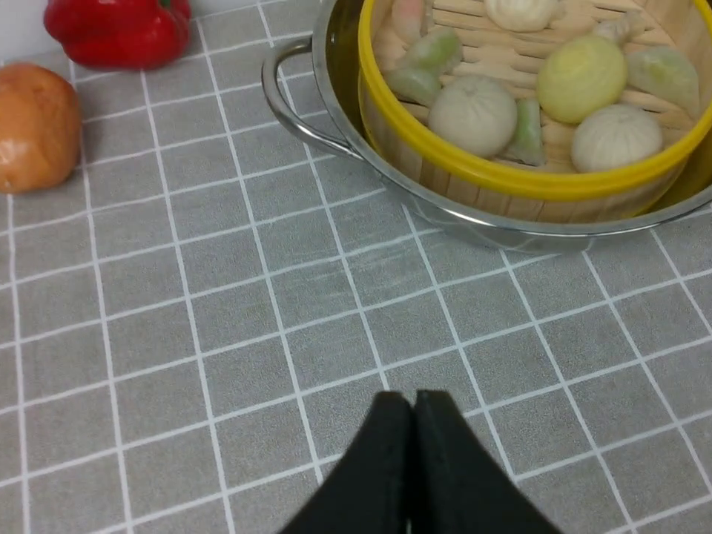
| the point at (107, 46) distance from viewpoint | 463 mm |
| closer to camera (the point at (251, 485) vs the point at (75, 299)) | the point at (251, 485) |
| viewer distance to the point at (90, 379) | 376 mm |
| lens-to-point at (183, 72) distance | 489 mm |
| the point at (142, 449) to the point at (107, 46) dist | 270 mm |
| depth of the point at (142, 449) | 356 mm |
